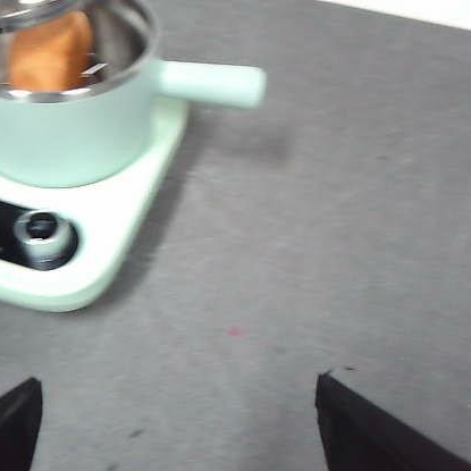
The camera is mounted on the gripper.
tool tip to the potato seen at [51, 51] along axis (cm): 29.6
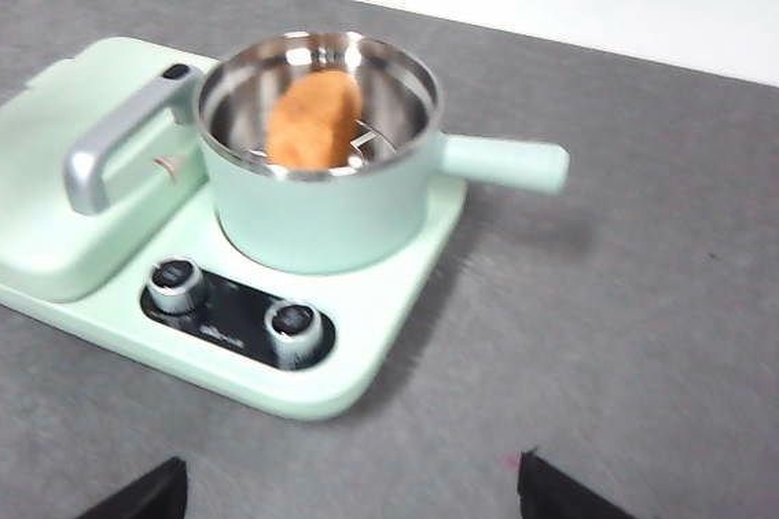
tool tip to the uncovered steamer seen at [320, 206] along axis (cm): 26.2
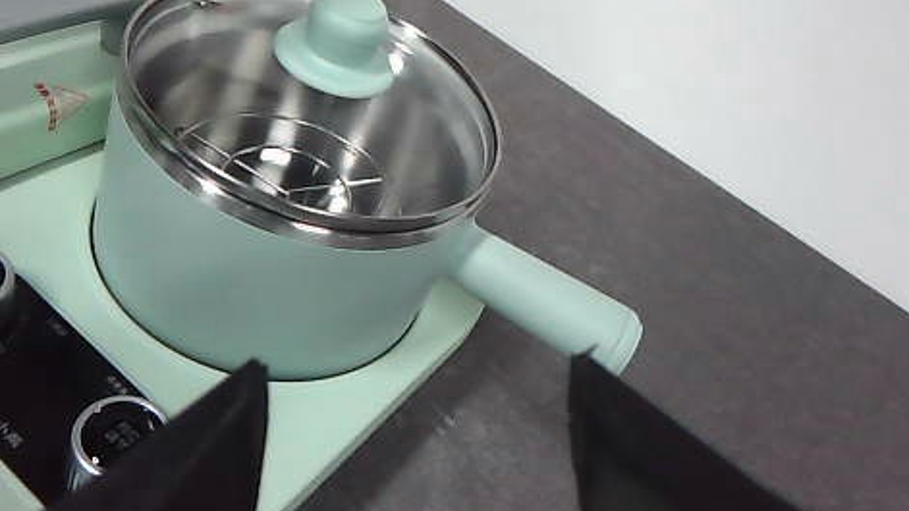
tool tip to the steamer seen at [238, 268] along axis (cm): 17.2
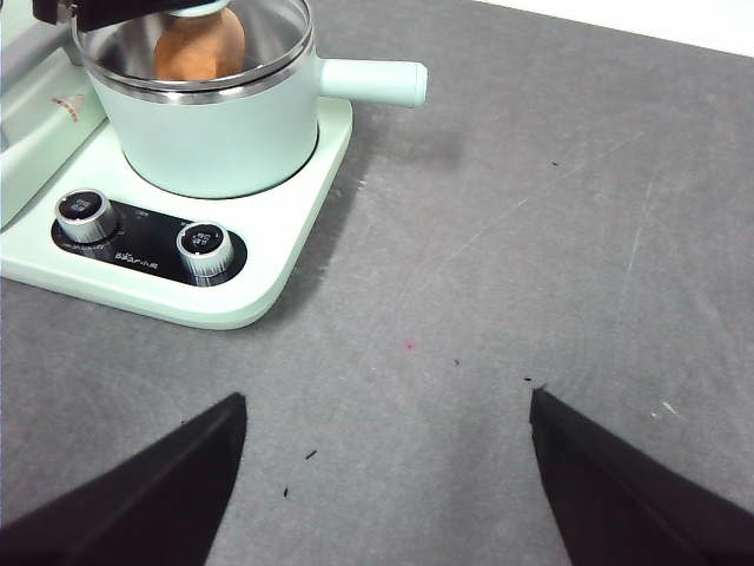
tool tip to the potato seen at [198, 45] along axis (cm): 29.1
